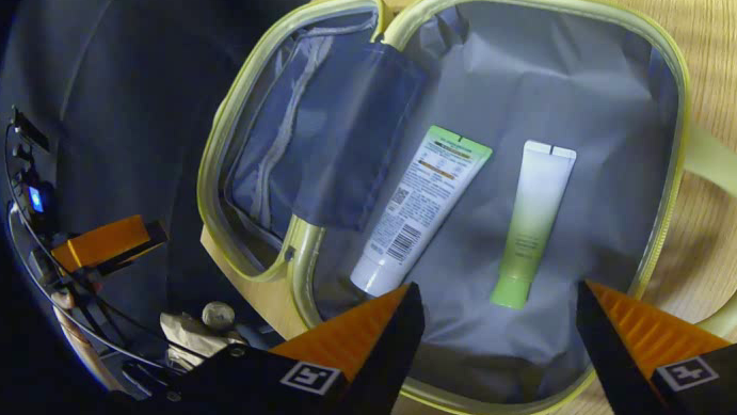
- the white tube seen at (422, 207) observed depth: 25.4 cm
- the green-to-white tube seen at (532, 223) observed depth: 20.8 cm
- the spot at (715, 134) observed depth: 13.6 cm
